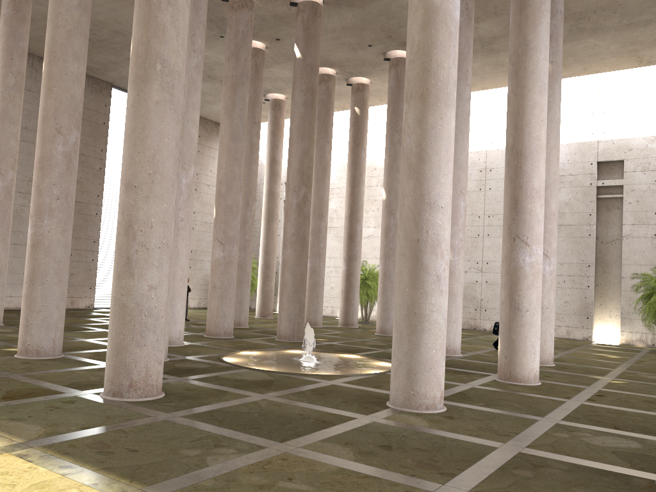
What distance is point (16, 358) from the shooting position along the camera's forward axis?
1086cm

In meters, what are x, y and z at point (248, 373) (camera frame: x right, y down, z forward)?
(-1.48, 2.38, 10.65)

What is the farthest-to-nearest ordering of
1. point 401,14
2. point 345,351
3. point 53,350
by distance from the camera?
1. point 401,14
2. point 345,351
3. point 53,350

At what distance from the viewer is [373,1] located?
57.5ft

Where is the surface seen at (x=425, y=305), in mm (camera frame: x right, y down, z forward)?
(1403, 857, 8212)

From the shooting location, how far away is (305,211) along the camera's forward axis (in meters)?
16.9

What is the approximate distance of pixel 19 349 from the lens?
36.1 ft

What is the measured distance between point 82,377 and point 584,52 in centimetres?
1942

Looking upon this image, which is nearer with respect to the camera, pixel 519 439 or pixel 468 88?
pixel 519 439

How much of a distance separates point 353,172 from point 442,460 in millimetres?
18712

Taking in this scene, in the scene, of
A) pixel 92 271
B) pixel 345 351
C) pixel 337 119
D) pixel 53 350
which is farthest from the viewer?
pixel 337 119

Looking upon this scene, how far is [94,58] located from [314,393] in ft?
65.6

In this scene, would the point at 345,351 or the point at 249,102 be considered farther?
the point at 249,102

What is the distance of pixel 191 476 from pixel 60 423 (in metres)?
2.36

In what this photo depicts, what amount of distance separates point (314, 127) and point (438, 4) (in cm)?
900

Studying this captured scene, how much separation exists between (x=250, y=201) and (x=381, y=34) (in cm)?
746

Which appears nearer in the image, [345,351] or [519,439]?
[519,439]

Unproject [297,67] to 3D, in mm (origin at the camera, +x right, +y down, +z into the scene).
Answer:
(-922, -5405, 17210)

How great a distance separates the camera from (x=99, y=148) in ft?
85.4

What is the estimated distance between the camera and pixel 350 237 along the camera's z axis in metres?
23.7

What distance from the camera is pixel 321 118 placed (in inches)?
909

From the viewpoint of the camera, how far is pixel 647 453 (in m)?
6.60

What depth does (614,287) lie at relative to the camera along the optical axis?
2280 cm
